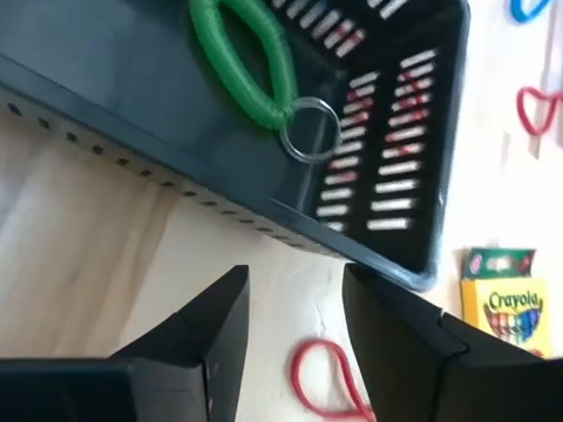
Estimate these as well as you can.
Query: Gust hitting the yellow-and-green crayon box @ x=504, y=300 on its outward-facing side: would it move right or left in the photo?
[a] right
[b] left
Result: [b] left
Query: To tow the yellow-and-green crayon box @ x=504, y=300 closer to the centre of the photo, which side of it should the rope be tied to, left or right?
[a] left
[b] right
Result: [a] left
